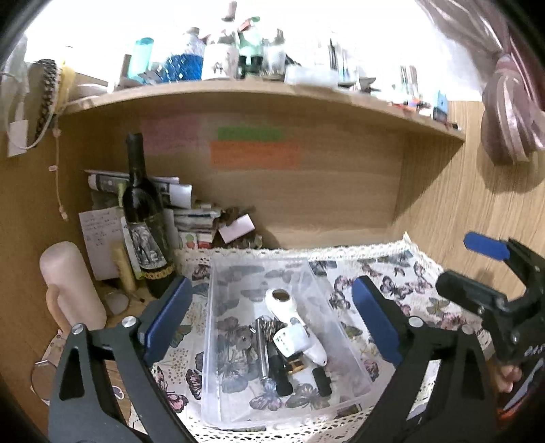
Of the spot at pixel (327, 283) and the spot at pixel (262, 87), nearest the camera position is the spot at pixel (262, 87).
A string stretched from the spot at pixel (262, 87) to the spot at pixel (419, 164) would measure 461 mm.
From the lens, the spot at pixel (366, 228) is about 571 mm away.
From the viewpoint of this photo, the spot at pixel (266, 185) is 484 mm away.
